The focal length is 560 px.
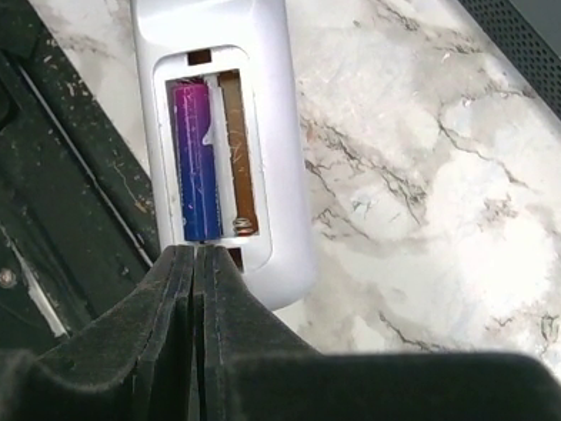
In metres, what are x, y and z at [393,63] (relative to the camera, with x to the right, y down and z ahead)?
(0.062, -0.082, 0.316)

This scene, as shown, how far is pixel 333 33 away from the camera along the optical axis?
322mm

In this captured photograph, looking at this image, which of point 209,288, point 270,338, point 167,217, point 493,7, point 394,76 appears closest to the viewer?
point 270,338

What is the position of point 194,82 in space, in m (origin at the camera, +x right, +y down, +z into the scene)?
(-0.024, -0.036, 0.152)

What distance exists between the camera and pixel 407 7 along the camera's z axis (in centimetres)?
31.8

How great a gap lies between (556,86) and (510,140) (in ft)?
0.12

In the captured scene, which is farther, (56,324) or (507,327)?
(56,324)

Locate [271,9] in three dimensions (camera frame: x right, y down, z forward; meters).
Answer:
(-0.002, -0.053, 0.146)

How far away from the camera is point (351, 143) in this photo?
31.5 centimetres

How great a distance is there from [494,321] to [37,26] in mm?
328

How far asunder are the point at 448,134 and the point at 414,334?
10.7 centimetres

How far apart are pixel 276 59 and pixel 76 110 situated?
0.24 metres

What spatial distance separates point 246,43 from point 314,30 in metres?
0.19

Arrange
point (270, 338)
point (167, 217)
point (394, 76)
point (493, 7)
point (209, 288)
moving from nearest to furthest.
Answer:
point (270, 338)
point (209, 288)
point (167, 217)
point (493, 7)
point (394, 76)

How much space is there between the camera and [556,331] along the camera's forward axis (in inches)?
11.51

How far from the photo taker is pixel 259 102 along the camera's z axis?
0.15m

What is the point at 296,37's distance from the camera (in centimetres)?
32.5

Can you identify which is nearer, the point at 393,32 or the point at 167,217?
the point at 167,217

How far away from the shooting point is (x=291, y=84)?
153mm

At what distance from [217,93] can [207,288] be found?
6.5cm

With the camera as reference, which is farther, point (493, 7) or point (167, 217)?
point (493, 7)

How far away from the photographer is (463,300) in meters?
0.30

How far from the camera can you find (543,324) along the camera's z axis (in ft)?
0.96
